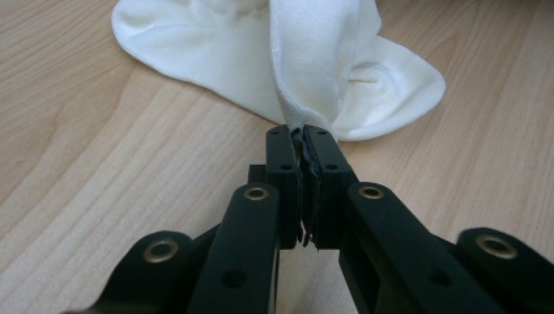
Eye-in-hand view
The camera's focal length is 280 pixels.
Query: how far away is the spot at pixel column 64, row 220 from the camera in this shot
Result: Somewhere near 11.0 cm.
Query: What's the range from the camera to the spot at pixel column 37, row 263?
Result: It's roughly 10.2 cm from the lens.
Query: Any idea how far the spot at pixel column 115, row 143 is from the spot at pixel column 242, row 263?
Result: Roughly 10.3 cm in a straight line.
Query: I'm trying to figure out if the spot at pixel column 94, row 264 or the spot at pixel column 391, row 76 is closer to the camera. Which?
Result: The spot at pixel column 94, row 264 is closer.
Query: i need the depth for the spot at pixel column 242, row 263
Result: Approximately 5.4 cm.
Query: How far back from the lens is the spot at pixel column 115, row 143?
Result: Estimated at 12.8 cm.
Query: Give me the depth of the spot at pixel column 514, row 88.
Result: Roughly 16.6 cm.
